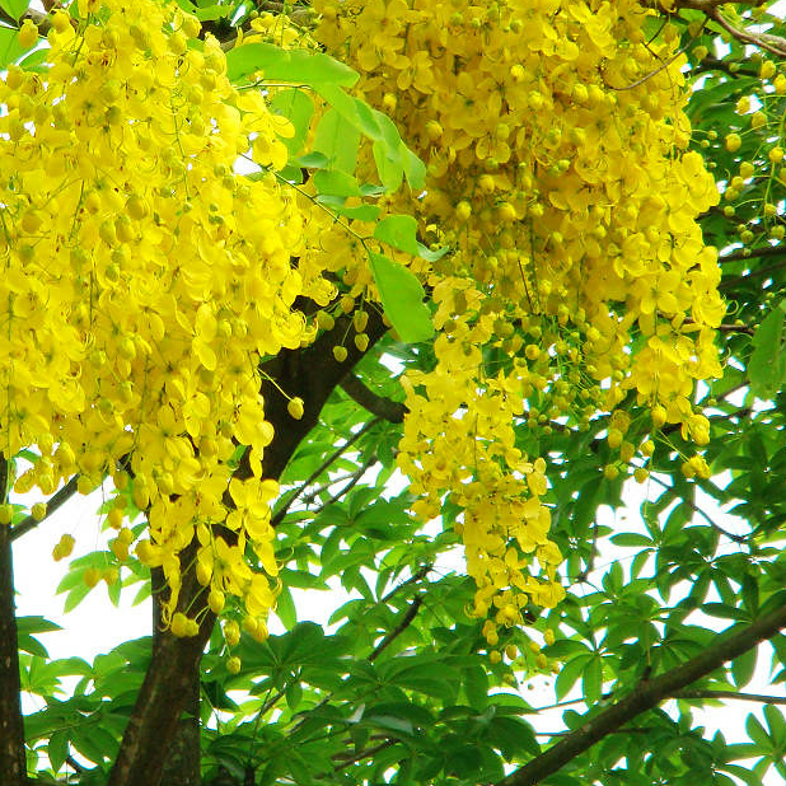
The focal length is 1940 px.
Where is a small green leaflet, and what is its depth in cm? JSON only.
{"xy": [289, 65], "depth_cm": 131.1}
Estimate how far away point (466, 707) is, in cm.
199.4
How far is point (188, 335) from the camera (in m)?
1.216
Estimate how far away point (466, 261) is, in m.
1.442
